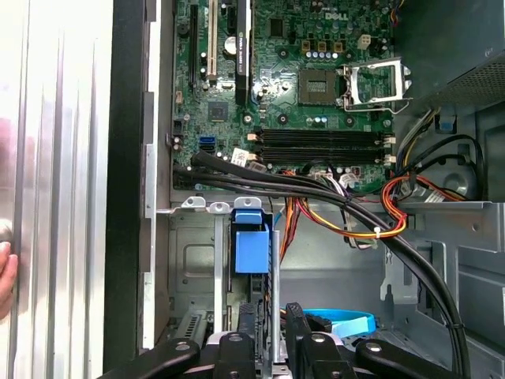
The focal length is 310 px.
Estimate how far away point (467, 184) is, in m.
0.363
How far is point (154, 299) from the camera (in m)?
0.186
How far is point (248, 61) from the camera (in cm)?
28.1
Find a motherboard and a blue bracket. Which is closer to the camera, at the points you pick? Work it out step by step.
Motherboard: at (260, 86), depth ~ 35.0 cm
Blue bracket: at (251, 244), depth ~ 19.8 cm
Compare the depths: 19.8 < 35.0
Closer: blue bracket
